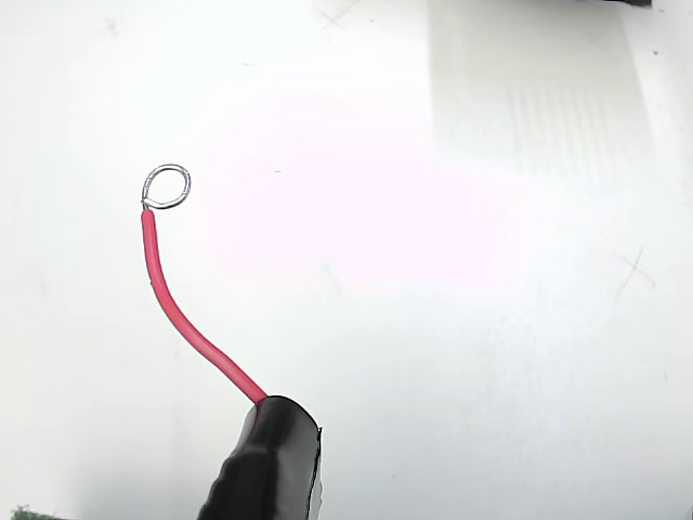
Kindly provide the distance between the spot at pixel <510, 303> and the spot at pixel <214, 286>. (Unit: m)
0.103

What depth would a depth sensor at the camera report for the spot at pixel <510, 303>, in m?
0.253

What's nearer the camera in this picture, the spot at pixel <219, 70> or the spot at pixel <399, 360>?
spot at pixel <399, 360>

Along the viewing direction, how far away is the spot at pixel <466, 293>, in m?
0.255

